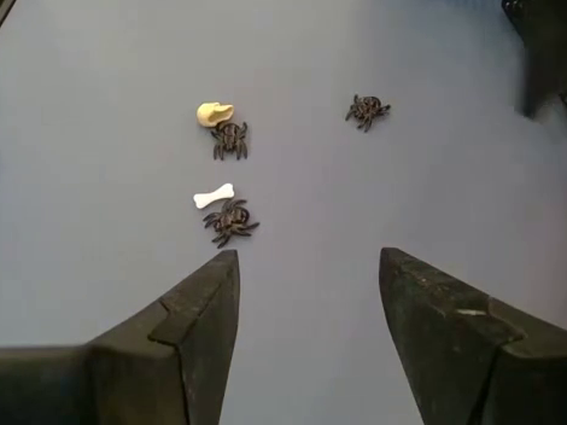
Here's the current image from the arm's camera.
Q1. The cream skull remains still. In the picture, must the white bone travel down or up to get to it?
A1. up

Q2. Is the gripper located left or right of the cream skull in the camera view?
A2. right

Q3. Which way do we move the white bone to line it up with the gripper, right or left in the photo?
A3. right

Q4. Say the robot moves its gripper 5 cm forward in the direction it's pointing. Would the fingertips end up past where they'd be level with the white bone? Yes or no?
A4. no

